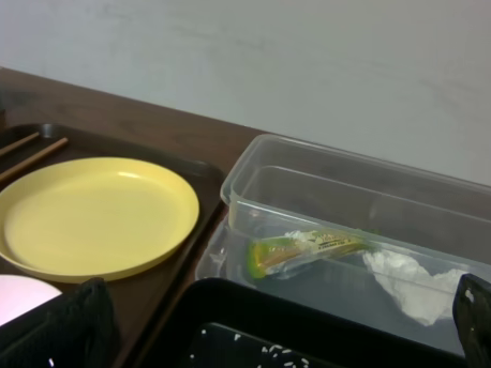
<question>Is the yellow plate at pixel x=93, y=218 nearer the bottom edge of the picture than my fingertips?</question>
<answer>no</answer>
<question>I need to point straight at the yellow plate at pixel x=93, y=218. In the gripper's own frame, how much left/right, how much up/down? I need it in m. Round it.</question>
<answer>left by 0.18 m, then down by 0.11 m</answer>
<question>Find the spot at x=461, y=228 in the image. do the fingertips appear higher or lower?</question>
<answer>lower</answer>
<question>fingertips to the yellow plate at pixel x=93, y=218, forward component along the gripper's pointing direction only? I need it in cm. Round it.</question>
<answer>22 cm</answer>
